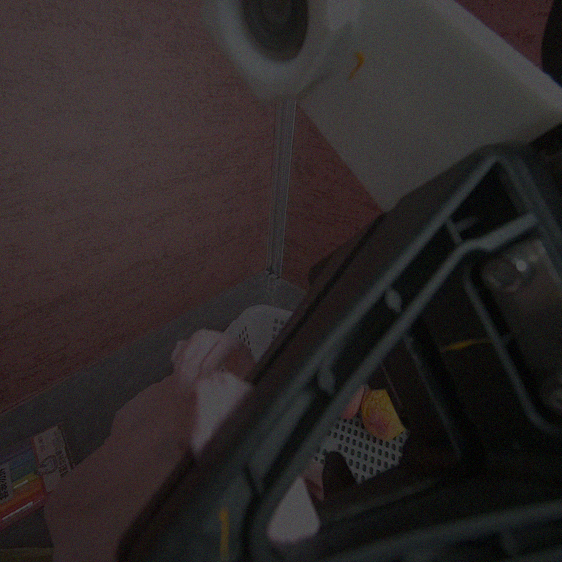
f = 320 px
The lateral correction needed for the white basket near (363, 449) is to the right.
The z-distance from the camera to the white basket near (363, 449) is 18.5 inches.
